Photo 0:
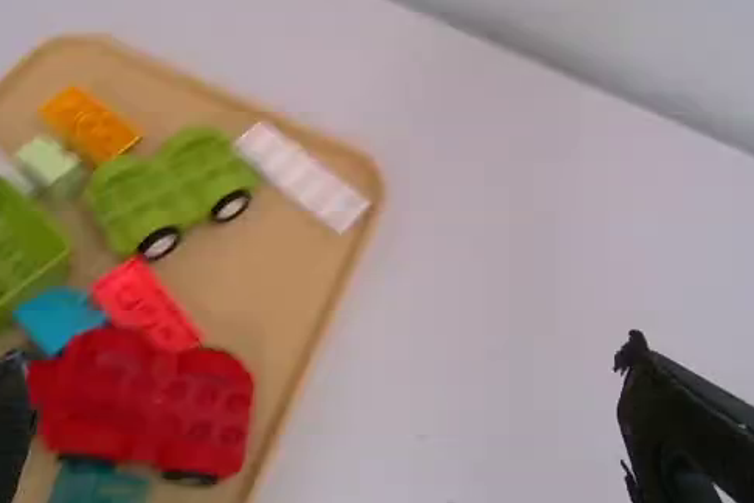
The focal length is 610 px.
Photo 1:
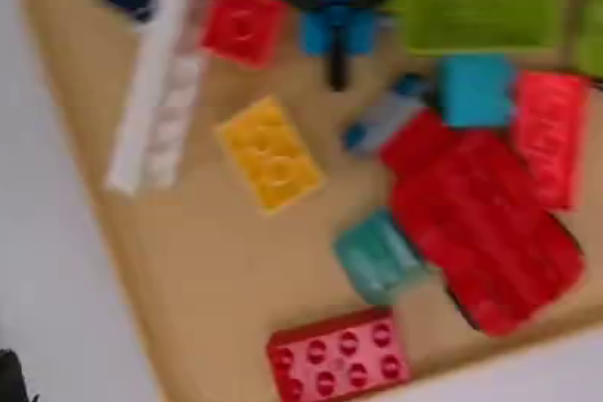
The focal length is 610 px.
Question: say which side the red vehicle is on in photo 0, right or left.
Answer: left

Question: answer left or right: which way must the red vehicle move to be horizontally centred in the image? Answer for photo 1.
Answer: left

